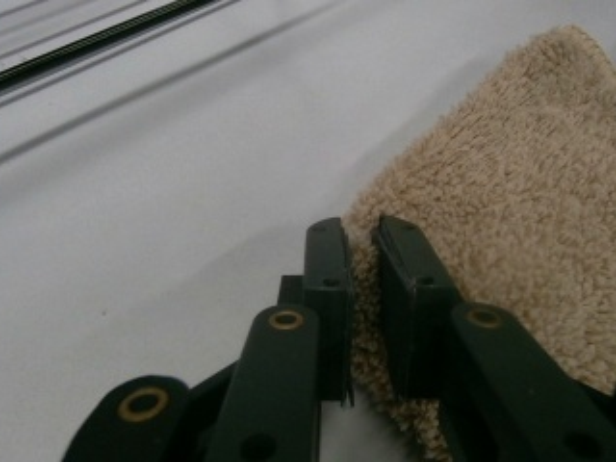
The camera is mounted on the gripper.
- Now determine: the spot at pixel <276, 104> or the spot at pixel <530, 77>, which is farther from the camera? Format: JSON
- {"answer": "spot at pixel <276, 104>"}
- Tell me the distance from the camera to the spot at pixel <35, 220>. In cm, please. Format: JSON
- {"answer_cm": 11.5}
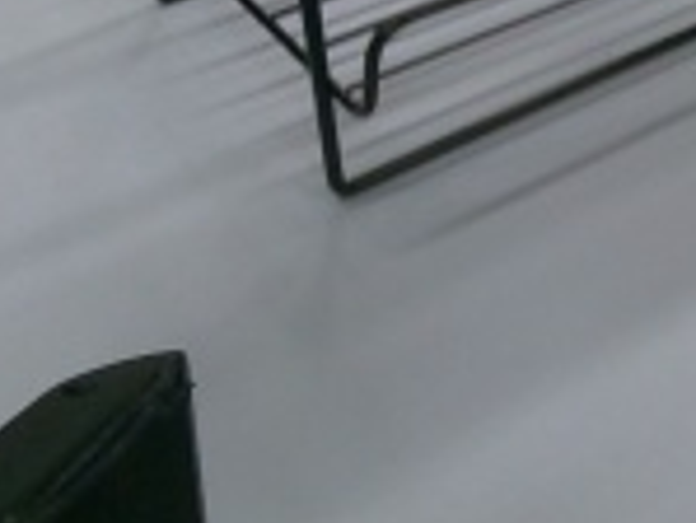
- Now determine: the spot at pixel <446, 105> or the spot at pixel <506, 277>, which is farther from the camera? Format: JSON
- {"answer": "spot at pixel <446, 105>"}
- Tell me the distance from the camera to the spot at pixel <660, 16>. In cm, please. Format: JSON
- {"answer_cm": 31.6}
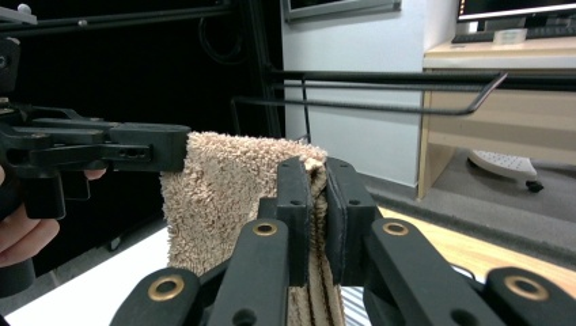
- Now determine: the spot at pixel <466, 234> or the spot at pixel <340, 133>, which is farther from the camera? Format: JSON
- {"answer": "spot at pixel <340, 133>"}
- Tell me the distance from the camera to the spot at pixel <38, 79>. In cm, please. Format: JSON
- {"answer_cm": 102.9}
